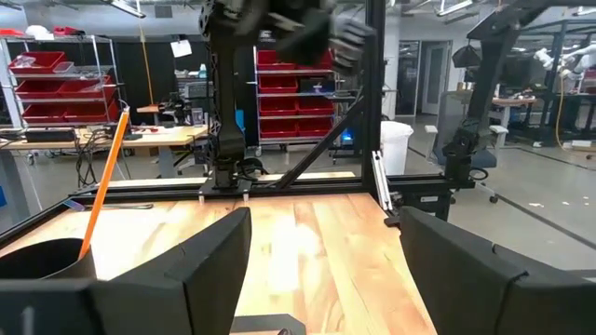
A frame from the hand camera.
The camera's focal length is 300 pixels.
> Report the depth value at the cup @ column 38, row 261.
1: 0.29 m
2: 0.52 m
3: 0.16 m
1
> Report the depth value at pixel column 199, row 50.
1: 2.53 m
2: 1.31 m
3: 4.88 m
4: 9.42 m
3
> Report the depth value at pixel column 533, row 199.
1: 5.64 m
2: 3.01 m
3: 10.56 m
2
